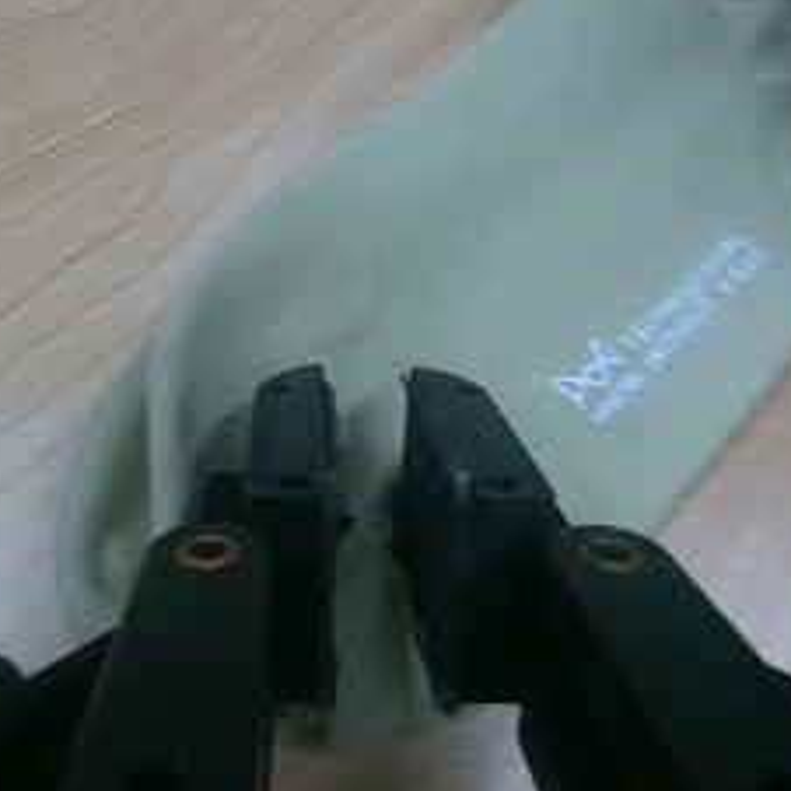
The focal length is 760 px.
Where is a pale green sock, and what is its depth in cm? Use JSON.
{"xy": [579, 236], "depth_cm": 11.2}
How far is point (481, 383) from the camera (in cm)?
10.1
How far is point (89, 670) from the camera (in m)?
0.068
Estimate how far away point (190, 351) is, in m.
0.100
